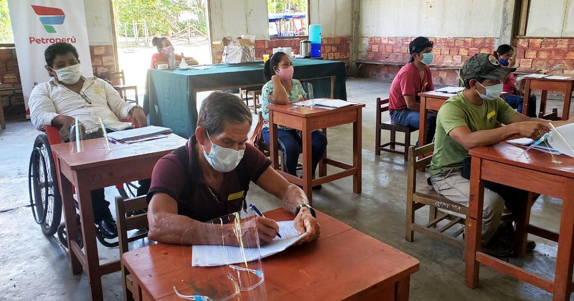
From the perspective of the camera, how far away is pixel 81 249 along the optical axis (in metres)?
2.22

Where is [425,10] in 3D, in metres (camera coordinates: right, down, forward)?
(2.98, -2.99, 9.30)

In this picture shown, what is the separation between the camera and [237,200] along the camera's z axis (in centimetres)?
164

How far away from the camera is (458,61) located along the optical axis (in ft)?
29.5

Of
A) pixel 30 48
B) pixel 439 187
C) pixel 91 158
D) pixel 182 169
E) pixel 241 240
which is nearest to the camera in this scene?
pixel 241 240

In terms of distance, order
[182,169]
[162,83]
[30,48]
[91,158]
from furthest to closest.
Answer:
1. [30,48]
2. [162,83]
3. [91,158]
4. [182,169]

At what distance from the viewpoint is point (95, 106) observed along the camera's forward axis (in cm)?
302

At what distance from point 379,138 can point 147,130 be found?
8.45 feet

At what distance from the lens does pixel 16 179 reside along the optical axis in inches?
156

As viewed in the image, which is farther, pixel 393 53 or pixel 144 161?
pixel 393 53

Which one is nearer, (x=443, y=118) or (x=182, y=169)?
(x=182, y=169)

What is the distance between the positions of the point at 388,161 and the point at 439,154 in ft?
5.98

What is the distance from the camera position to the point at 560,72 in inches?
227

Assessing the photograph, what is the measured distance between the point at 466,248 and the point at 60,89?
2.70 m

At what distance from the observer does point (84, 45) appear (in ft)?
22.8

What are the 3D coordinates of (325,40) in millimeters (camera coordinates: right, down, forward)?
(926, -2661, 10562)

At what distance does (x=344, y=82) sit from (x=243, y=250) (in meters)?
5.13

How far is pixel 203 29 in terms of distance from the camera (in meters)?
8.91

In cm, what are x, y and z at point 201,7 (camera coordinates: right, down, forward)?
(-172, -285, 870)

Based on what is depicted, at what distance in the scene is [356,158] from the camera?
343 centimetres

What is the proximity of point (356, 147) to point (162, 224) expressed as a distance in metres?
2.33

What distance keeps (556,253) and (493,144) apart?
0.90 metres

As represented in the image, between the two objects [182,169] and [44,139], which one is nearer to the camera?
[182,169]
